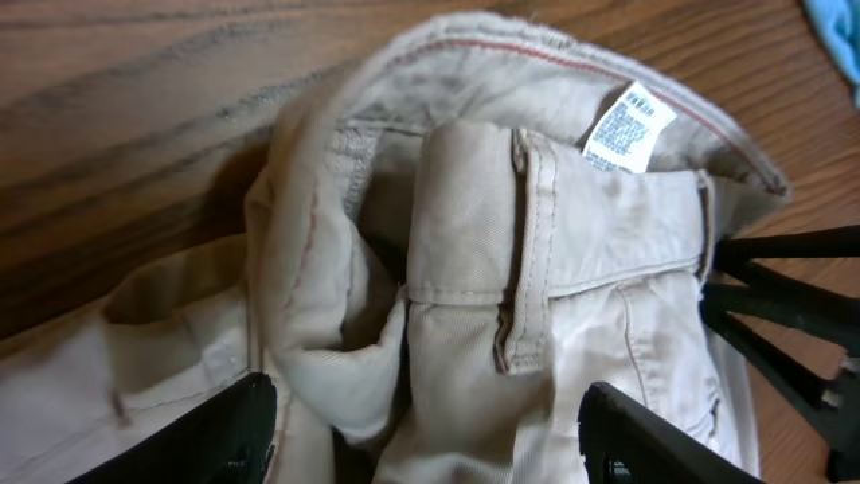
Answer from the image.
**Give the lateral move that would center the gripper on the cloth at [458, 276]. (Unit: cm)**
Right: 0.7 cm

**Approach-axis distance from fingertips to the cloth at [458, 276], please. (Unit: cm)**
1.3 cm

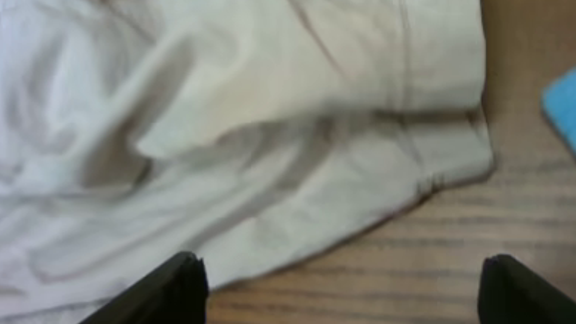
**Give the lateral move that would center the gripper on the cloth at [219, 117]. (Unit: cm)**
Left: 5.2 cm

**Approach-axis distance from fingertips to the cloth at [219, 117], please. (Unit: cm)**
11.1 cm

